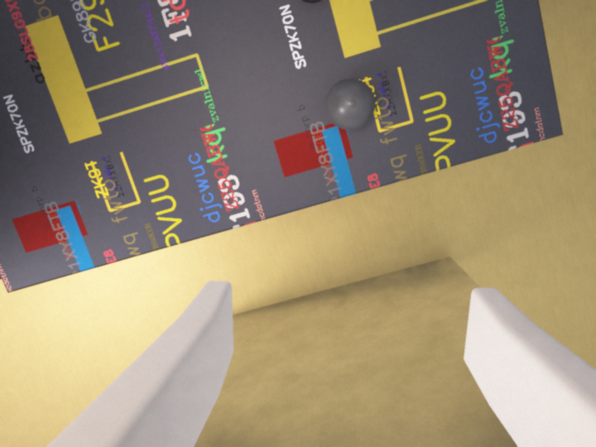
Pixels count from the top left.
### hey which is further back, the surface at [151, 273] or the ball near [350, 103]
the surface at [151, 273]

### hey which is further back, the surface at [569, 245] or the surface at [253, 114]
the surface at [569, 245]

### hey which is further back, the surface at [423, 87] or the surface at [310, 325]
the surface at [310, 325]

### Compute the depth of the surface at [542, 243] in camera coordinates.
114.4 centimetres

